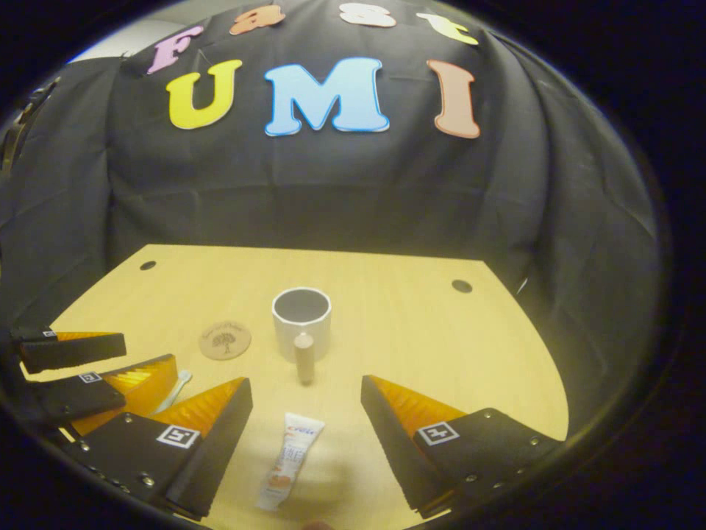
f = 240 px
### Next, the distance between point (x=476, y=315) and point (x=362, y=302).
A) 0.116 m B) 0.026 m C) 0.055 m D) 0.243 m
D) 0.243 m

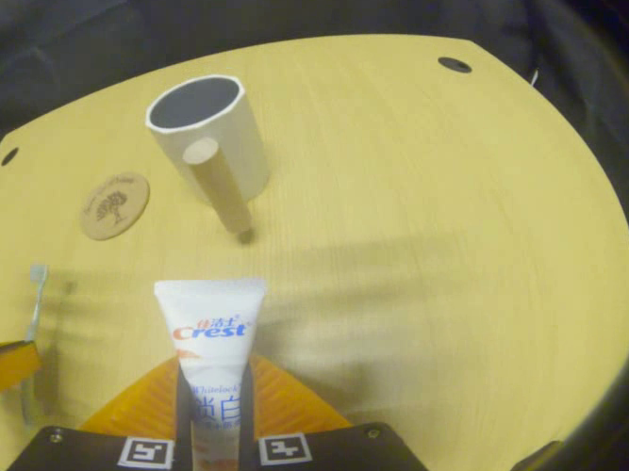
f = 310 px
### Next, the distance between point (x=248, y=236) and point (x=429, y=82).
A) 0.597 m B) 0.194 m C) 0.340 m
C) 0.340 m

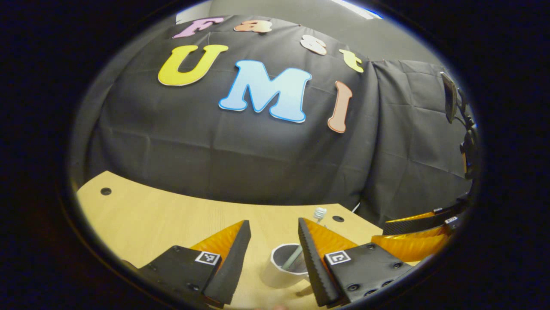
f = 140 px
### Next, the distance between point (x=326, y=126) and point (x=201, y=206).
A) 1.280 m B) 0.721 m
B) 0.721 m

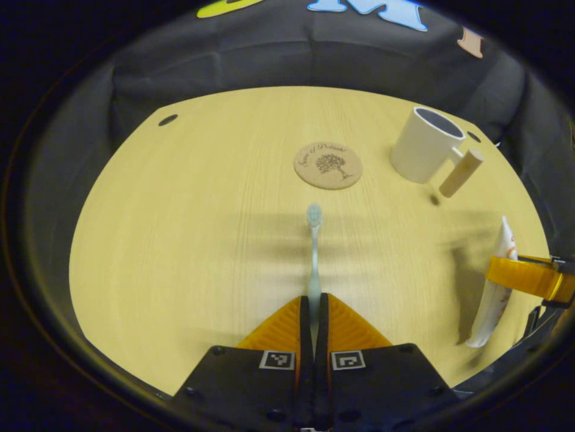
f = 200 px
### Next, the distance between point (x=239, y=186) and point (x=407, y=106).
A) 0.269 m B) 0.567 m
B) 0.567 m

